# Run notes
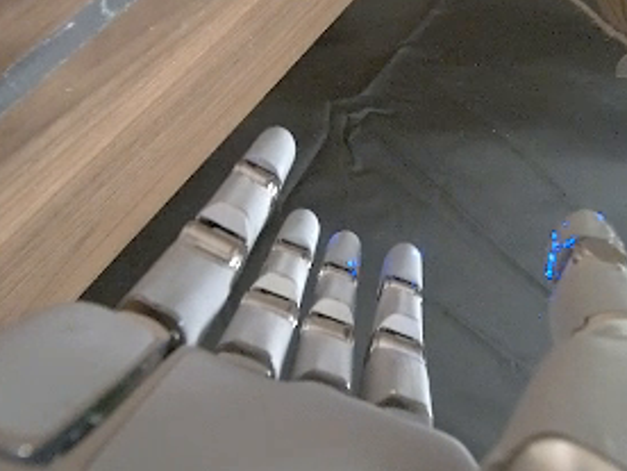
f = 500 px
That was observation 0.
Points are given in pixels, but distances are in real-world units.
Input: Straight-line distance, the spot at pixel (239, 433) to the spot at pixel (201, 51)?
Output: ~30.6 cm
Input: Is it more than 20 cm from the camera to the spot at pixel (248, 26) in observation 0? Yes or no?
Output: Yes
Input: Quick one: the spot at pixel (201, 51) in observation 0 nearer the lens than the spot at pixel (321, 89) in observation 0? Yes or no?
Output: Yes
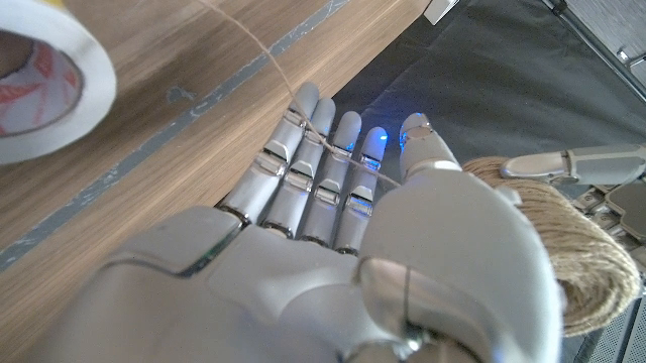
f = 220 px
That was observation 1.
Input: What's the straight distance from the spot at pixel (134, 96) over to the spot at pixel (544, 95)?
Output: ~94.6 cm
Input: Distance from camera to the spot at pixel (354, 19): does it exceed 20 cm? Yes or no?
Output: Yes
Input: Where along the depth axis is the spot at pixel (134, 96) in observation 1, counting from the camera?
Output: ~14.7 cm
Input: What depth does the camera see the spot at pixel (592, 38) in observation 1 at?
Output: ~68.9 cm
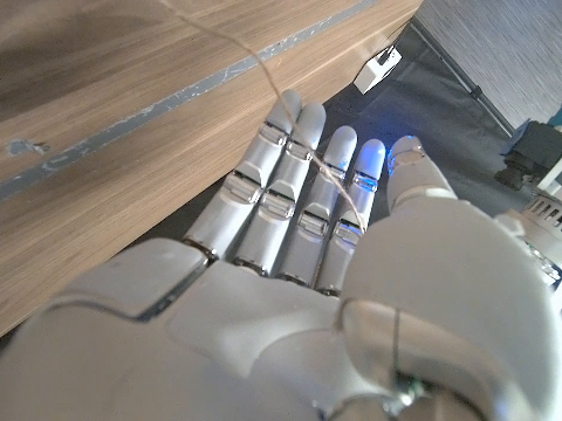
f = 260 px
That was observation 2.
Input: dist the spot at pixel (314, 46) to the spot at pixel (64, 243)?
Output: ~41.9 cm
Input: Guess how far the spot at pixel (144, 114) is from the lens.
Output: ~26.4 cm
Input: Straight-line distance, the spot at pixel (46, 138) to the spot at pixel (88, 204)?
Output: ~10.9 cm
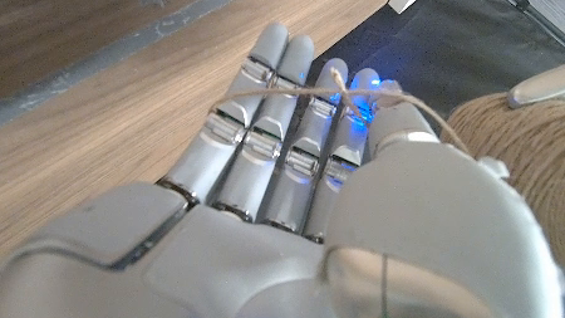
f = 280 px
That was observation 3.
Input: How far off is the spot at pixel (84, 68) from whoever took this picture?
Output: ~21.2 cm
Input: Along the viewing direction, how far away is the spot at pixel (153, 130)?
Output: ~34.1 cm
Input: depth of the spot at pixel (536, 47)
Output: ~79.8 cm
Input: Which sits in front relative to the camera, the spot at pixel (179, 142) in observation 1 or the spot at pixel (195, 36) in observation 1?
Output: The spot at pixel (195, 36) in observation 1
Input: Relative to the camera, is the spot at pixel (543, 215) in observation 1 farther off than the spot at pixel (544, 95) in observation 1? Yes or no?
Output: No
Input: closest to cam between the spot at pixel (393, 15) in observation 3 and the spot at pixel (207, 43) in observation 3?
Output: The spot at pixel (207, 43) in observation 3
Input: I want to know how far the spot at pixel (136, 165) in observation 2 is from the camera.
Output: ~31.7 cm
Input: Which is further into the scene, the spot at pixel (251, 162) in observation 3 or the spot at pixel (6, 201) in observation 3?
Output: The spot at pixel (6, 201) in observation 3
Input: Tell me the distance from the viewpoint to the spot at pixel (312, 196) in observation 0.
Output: ~50.6 cm
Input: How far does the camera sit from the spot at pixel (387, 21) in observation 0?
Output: ~60.5 cm
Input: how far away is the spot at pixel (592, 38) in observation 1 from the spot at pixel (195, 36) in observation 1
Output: ~110.3 cm
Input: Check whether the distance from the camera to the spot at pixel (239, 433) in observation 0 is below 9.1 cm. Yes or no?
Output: Yes
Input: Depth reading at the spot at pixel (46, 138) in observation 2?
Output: ~21.3 cm
